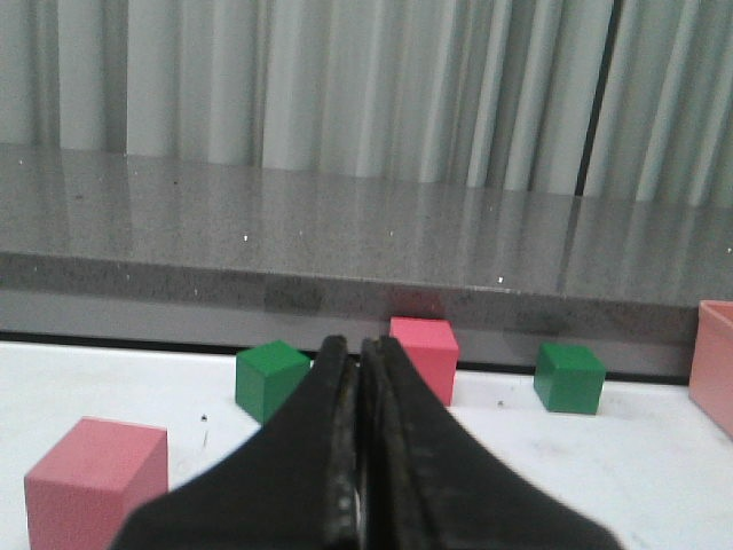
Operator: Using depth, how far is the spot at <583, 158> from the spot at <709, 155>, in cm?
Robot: 25.8 cm
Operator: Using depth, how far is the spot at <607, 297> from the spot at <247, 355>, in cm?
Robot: 37.1 cm
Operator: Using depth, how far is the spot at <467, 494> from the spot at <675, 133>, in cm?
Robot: 132.2 cm
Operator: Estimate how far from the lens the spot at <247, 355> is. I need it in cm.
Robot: 49.7 cm
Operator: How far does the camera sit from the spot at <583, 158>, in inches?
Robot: 47.2 in
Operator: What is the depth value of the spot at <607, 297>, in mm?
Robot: 591 mm
